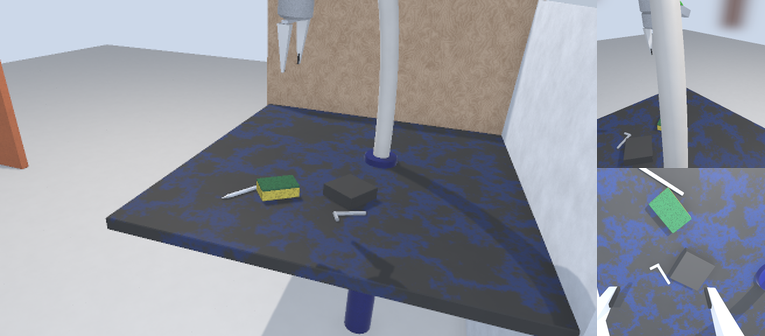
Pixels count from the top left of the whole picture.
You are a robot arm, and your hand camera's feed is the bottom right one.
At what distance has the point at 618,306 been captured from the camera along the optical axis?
50.4cm

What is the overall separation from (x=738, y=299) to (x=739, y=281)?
0.062m

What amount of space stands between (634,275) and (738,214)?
32.2 cm

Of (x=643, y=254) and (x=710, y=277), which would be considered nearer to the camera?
(x=643, y=254)

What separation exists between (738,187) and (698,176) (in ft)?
0.323

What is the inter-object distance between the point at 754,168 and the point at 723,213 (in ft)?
0.382

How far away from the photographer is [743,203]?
41.2 centimetres

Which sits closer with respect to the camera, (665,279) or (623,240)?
(623,240)

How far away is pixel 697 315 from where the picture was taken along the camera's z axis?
0.537m

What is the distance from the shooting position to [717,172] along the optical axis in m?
0.382

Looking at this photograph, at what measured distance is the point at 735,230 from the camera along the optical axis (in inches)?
17.19

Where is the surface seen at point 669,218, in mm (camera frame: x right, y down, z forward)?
(-26, -77, 384)

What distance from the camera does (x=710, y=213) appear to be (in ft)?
1.366

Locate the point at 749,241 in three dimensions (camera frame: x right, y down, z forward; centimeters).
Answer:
(18.2, -2.7, 45.1)

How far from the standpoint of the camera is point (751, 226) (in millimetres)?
435

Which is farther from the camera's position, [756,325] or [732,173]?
[756,325]

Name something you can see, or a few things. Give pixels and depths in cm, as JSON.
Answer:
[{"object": "pen", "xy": [662, 180], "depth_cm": 37.3}, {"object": "box", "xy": [691, 269], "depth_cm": 43.8}, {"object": "hex key", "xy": [661, 271], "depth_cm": 46.1}, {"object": "sponge", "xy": [670, 210], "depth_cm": 37.7}]

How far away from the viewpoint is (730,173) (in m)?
0.384
